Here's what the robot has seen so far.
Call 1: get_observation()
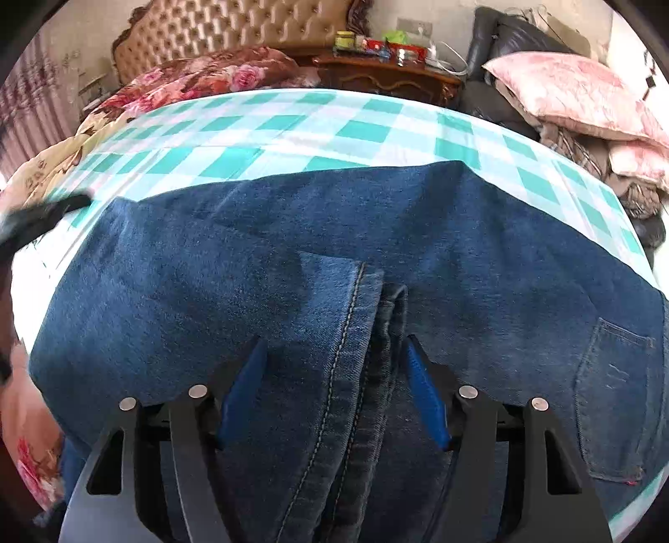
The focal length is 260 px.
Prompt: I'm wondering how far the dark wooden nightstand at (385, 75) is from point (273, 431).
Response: 1052 millimetres.

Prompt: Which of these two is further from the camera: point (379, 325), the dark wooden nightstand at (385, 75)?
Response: The dark wooden nightstand at (385, 75).

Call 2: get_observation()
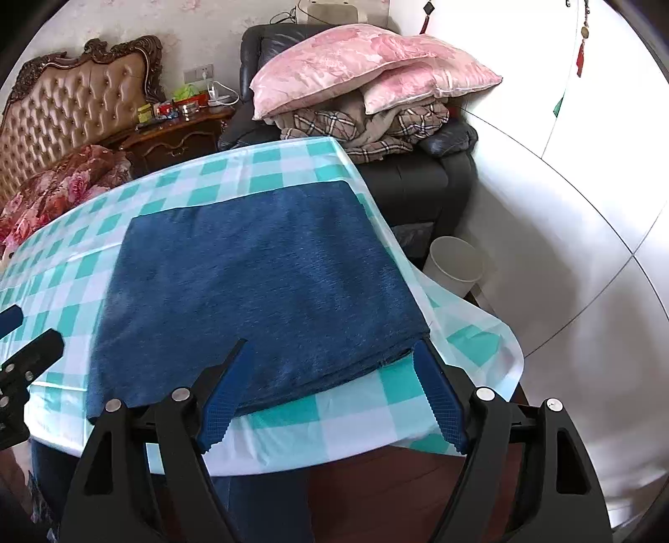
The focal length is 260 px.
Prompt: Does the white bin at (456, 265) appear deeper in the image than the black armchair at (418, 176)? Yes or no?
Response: Yes.

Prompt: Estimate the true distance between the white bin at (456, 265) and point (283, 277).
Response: 864 millimetres.

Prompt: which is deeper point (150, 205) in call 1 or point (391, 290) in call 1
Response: Point (150, 205) in call 1.

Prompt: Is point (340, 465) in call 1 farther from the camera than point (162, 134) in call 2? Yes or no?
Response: No.

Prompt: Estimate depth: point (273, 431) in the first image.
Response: 90 millimetres.

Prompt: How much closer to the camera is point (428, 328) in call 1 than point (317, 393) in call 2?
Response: 74 millimetres.

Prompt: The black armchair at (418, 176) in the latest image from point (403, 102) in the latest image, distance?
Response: 244 millimetres.

